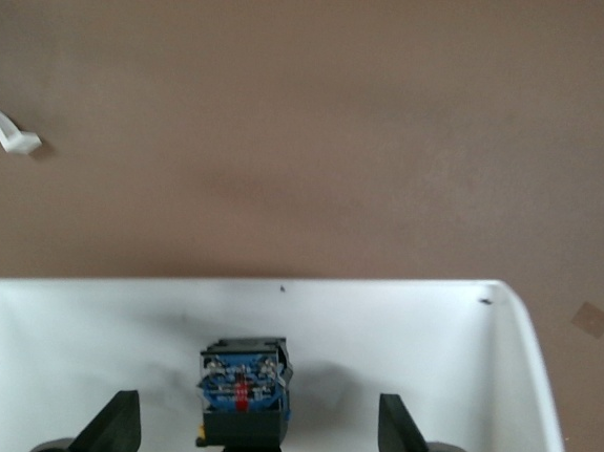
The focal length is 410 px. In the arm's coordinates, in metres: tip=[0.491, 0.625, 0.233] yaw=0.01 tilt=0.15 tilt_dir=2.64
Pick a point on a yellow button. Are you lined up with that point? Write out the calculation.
Yellow button: at (246, 383)
Where the gripper would land: (270, 384)
Gap right in the image ≈ -0.011 m
Gap up in the image ≈ 0.000 m
Image right, in the arm's axes = (cos(yaw), sin(yaw)) = (cos(0.01), sin(0.01)) = (1.000, 0.010)
Image up, in the arm's axes = (-sin(yaw), cos(yaw)) = (-0.010, 1.000)
Move = gap right · image right + gap up · image up = -0.011 · (1.000, 0.010) + 0.000 · (-0.010, 1.000) = (-0.011, 0.000) m
Goal = tip + move = (0.491, 0.625) + (-0.011, 0.000) = (0.480, 0.625) m
Distance to move = √((-0.011)² + 0.000²) = 0.011 m
Lined up (within 0.02 m)? 0.011 < 0.02, so yes
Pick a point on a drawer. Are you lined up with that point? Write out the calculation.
Drawer: at (78, 336)
Where the gripper would land: (270, 384)
Gap right in the image ≈ -0.117 m
Gap up in the image ≈ 0.011 m
Image right, in the arm's axes = (cos(yaw), sin(yaw)) = (cos(0.01), sin(0.01)) = (1.000, 0.010)
Image up, in the arm's axes = (-sin(yaw), cos(yaw)) = (-0.010, 1.000)
Move = gap right · image right + gap up · image up = -0.117 · (1.000, 0.010) + 0.011 · (-0.010, 1.000) = (-0.117, 0.010) m
Goal = tip + move = (0.491, 0.625) + (-0.117, 0.010) = (0.374, 0.635) m
Distance to move = √((-0.117)² + 0.010²) = 0.117 m
Lined up (within 0.02 m)? 0.117 ≥ 0.02, so no
